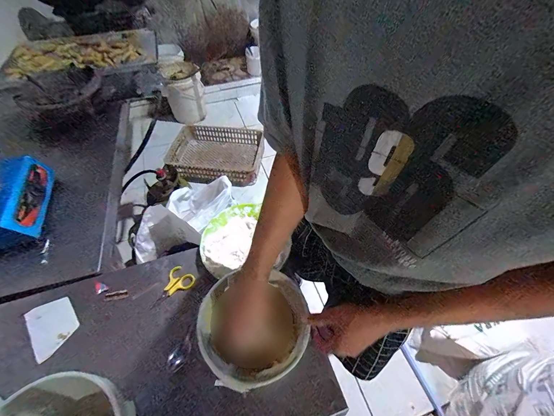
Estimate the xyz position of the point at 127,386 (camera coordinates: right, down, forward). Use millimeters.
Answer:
(-268, 322, 468)

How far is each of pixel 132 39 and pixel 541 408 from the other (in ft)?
7.397

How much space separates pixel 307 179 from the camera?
362 millimetres

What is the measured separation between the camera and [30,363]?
516 mm

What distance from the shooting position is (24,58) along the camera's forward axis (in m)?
1.321

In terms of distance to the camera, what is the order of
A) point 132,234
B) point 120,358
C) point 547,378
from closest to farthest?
point 120,358
point 547,378
point 132,234

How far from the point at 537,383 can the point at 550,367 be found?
0.058 metres

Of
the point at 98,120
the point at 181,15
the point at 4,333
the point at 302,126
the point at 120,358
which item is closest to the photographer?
the point at 302,126

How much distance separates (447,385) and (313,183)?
4.063 ft

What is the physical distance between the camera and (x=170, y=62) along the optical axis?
198.6 cm

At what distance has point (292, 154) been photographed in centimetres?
35.4

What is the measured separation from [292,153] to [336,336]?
0.959ft

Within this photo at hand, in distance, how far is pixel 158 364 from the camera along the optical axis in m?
0.495

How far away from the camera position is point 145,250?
809mm

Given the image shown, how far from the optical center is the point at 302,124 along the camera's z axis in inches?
12.13

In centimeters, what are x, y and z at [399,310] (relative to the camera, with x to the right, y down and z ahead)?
(16.9, 14.0, 35.6)

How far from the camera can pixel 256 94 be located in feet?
8.500

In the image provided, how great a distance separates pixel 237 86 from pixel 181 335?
227.7 cm

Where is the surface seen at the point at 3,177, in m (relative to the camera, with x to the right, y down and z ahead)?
(-0.733, -0.083, 0.697)

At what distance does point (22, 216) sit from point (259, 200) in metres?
1.192

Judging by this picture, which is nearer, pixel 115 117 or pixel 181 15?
pixel 115 117

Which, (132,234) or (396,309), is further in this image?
(132,234)
